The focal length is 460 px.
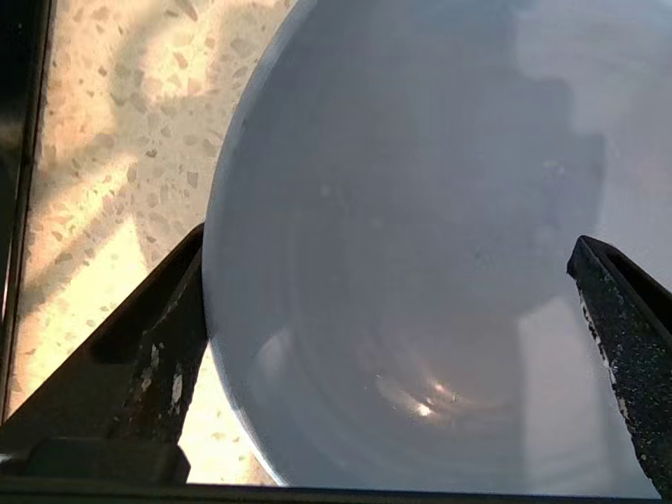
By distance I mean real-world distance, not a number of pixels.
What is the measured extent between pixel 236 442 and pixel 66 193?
9.5cm

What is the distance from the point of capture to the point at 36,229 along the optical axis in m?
0.131

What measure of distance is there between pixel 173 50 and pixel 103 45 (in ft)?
0.057

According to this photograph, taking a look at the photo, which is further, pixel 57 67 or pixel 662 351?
pixel 57 67

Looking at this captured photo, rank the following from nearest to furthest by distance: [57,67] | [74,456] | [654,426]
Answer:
[74,456] → [654,426] → [57,67]

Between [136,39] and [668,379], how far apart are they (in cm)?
14.6

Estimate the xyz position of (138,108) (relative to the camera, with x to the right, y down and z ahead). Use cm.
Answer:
(-5.3, -3.9, 12.5)

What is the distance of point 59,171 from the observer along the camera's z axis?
5.01 inches

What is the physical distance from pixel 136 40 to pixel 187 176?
3.7 centimetres

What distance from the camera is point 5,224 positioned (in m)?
0.127

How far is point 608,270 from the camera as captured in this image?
0.106 meters

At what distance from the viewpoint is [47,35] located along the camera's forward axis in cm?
11.9

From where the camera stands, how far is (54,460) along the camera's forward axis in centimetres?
6.5

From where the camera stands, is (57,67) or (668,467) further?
(57,67)

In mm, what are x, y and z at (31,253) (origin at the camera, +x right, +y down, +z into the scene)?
(-86, 0, 132)

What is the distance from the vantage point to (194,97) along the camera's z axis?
12.6 centimetres

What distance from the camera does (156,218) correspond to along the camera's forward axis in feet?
0.438

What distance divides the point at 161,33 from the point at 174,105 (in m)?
0.018

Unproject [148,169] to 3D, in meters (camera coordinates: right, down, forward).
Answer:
(-0.052, -0.023, 0.130)

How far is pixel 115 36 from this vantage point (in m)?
0.120

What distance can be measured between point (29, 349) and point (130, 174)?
62 mm

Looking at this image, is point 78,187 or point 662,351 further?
point 78,187

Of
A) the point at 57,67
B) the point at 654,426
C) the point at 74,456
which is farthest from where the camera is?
the point at 57,67
